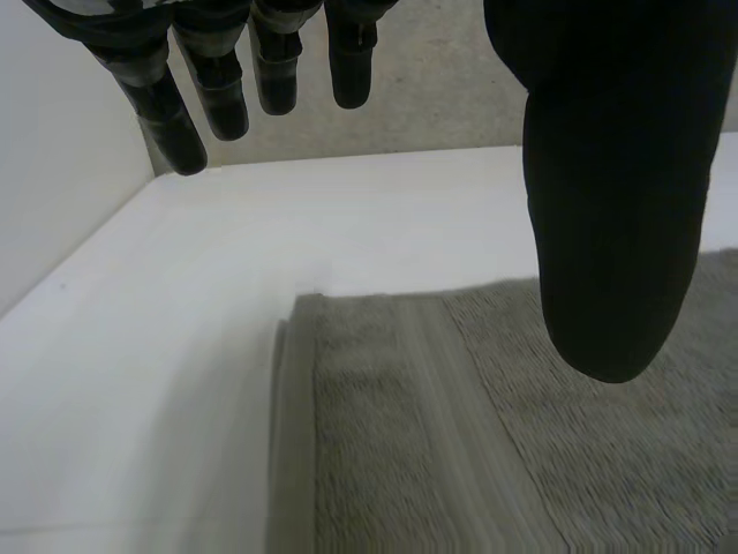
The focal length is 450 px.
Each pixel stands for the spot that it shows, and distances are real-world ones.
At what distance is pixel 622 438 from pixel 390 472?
11.2 centimetres

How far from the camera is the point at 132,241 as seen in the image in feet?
1.467

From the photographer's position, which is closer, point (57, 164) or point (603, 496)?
point (603, 496)

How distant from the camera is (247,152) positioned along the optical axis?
2.125 ft

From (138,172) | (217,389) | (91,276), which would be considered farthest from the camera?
(138,172)

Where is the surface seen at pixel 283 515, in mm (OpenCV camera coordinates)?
(-37, 99, 191)

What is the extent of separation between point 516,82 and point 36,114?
1.823ft

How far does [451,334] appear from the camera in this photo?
11.42 inches

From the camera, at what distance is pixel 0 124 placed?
0.357 metres

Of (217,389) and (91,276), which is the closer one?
(217,389)

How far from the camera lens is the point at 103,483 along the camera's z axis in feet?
0.687

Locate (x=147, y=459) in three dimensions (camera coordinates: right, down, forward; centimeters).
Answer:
(-10.9, 8.7, 21.9)

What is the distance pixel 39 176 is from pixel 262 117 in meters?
0.299

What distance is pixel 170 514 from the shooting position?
194mm

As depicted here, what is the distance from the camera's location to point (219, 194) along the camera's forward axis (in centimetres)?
54.8

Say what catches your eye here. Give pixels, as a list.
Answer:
- woven band [457, 427]

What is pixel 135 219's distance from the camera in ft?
1.639

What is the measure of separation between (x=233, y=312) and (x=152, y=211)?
0.864 ft
